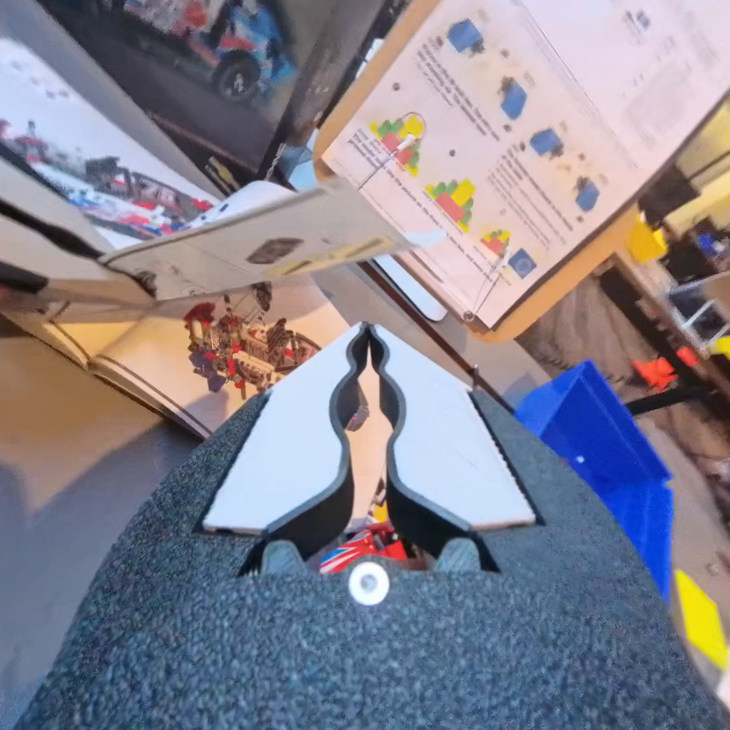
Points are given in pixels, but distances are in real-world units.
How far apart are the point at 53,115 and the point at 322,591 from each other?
434 millimetres

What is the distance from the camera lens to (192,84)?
326 mm

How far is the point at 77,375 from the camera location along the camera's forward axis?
24.2 cm

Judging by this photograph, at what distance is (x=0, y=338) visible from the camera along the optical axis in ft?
0.747

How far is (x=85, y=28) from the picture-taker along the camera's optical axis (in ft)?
1.122

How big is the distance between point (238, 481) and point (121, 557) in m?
0.022

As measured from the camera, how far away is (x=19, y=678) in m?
0.177

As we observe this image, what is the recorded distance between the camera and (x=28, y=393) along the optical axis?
22.4 cm

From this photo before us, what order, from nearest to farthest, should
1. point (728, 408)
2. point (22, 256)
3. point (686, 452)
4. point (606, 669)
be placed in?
point (606, 669) < point (22, 256) < point (686, 452) < point (728, 408)

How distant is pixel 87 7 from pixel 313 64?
0.812ft

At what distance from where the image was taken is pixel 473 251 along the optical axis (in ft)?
1.343

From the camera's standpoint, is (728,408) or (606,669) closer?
(606,669)

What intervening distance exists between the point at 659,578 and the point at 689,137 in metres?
0.486

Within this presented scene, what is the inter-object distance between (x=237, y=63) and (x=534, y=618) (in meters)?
0.404

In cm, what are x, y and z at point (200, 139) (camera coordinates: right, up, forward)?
(-16.8, 23.1, 35.7)

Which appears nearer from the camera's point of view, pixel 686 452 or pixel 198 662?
pixel 198 662

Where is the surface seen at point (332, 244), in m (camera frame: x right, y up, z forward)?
(-0.016, 0.062, 0.177)

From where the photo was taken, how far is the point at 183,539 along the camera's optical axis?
0.062m

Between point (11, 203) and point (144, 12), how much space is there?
0.885ft

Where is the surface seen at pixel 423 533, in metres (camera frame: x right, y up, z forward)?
(0.012, -0.035, 0.071)

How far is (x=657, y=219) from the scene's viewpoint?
2762 millimetres

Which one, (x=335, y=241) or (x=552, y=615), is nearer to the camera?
(x=552, y=615)

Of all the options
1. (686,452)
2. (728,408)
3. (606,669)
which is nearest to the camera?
(606,669)
